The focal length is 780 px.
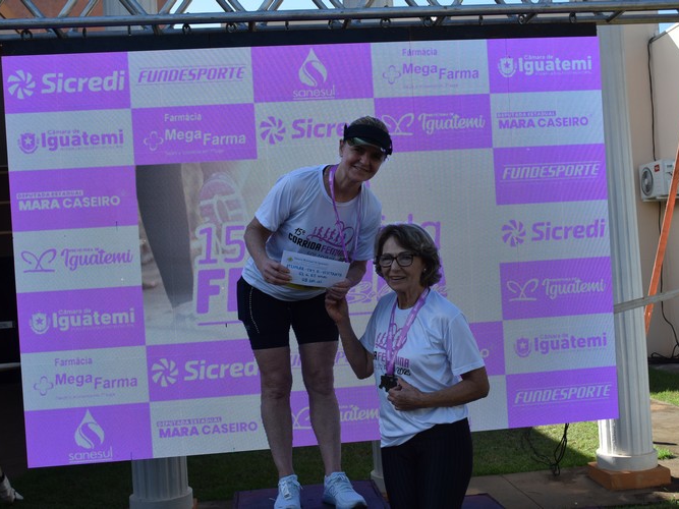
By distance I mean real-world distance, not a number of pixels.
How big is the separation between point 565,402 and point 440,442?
6.25ft

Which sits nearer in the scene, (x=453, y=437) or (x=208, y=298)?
(x=453, y=437)

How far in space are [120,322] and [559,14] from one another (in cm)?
277

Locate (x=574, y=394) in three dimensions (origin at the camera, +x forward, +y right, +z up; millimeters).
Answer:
(4085, 1232, -733)

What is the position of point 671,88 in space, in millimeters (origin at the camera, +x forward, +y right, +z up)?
(9522, 4062, 2038)

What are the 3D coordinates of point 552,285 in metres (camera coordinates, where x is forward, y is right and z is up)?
(4.09, 1.11, -0.16)

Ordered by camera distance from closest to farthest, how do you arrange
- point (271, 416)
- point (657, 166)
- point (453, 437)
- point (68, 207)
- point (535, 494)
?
point (453, 437), point (271, 416), point (68, 207), point (535, 494), point (657, 166)

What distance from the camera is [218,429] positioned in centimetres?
395

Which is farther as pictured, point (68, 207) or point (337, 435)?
point (68, 207)

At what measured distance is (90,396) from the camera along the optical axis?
3853 millimetres

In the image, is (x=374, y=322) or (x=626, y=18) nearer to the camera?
(x=374, y=322)

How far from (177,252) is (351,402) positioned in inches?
46.2

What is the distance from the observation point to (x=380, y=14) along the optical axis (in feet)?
11.8

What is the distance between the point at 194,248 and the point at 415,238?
5.85ft

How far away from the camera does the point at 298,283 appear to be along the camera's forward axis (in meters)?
2.98

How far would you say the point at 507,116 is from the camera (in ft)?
13.3

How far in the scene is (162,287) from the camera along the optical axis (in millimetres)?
3944

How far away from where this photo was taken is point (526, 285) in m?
4.08

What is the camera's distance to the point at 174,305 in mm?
3951

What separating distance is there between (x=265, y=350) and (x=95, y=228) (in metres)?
1.25

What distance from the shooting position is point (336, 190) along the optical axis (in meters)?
2.98

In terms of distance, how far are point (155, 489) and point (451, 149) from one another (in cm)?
249

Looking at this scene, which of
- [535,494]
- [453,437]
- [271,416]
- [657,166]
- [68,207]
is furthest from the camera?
[657,166]
